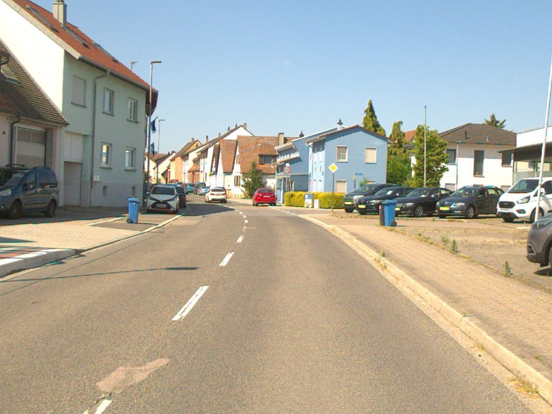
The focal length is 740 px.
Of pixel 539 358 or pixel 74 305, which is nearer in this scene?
pixel 539 358

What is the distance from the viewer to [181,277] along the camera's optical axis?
12480 mm

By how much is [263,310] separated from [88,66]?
31345mm

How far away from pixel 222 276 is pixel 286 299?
2.79 m

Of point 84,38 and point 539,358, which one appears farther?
point 84,38

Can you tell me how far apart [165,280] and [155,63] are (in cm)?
3334

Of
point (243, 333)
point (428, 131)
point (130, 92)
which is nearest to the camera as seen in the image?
point (243, 333)

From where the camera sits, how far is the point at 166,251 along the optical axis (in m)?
17.6

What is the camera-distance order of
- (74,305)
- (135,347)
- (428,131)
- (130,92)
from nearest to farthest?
(135,347), (74,305), (130,92), (428,131)

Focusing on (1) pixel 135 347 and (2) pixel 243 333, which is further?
(2) pixel 243 333

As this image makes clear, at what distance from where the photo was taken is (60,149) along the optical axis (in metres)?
35.1

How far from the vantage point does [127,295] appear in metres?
10.5

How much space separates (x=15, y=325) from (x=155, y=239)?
537 inches

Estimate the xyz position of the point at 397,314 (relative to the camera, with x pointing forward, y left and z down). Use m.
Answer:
(8.86, -1.46, 1.24)

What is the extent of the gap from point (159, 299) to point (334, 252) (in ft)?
26.4

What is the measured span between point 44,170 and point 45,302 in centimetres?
1972

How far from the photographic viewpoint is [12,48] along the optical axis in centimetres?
3507

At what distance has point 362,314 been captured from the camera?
897cm

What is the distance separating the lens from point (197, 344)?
7253mm

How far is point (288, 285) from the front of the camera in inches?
448

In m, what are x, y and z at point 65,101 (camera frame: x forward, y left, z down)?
(35.44, 9.99, -4.78)

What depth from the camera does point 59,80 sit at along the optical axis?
35189 mm

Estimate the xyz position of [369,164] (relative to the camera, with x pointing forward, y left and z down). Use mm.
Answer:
(62480, -7984, -3478)
